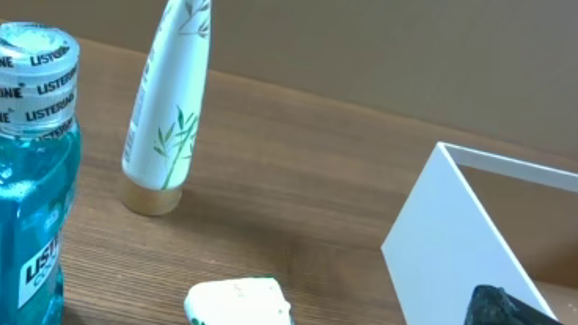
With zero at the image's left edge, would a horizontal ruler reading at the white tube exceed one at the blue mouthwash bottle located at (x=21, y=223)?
Yes
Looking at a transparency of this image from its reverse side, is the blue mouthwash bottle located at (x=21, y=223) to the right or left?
Right
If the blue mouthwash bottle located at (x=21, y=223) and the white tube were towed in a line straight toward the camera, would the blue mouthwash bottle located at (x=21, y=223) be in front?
Yes
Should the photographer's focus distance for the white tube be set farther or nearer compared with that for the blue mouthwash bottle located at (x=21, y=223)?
Farther
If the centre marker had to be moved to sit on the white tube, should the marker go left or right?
Left
